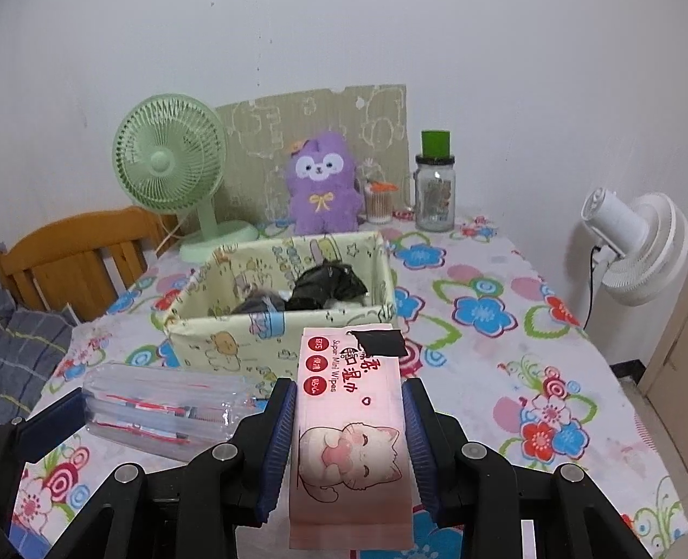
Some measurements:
**Report the depth value at the box near (221, 339). Round it. Tell me briefly.**
Close to 25cm.

**Tell me the distance from the camera to pixel (308, 522). Round it. Tell me briefly.**
Its depth is about 9cm.

**Which one is closer up, pixel (172, 333) or pixel (130, 389)? Tell me briefly.**
Looks like pixel (130, 389).

**From where this photo was taken, how far away is pixel (224, 320)? Round it. Tell me briefly.**
I'd estimate 24cm.

